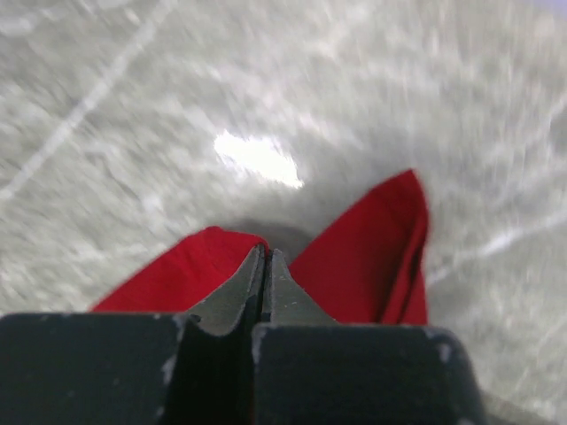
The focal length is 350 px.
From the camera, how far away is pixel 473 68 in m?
0.183

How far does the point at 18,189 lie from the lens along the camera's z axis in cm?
21.7

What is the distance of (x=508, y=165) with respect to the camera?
0.187 m

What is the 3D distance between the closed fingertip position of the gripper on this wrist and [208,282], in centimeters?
9.4

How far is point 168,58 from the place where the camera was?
0.651 ft

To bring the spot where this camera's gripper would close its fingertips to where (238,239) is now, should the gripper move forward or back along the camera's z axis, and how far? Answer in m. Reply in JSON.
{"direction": "forward", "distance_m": 0.057}

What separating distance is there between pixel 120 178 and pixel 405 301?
0.182m

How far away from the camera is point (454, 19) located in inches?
7.14

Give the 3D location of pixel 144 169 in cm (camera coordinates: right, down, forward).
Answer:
(-8.2, -2.7, 20.7)

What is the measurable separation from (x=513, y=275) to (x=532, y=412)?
0.083 metres

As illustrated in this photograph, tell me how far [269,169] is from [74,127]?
4.81 inches

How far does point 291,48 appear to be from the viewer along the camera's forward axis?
0.191 m

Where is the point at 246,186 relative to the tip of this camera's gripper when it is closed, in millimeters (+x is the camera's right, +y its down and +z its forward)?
(-15, -34, 53)

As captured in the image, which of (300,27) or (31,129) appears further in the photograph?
(31,129)

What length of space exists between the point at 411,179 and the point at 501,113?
0.192 feet

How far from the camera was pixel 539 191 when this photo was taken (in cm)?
18.7

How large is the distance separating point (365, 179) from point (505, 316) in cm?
11.3

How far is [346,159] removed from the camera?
195 millimetres

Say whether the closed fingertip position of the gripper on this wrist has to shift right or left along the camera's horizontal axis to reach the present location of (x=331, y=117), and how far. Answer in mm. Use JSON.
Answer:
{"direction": "right", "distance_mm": 34}

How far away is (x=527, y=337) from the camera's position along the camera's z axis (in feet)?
0.644

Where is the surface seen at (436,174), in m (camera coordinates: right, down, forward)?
(0.085, -0.022, 0.191)

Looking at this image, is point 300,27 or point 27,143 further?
point 27,143

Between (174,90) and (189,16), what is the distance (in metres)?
0.042

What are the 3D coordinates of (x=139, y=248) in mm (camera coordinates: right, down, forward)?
(-88, 21, 213)
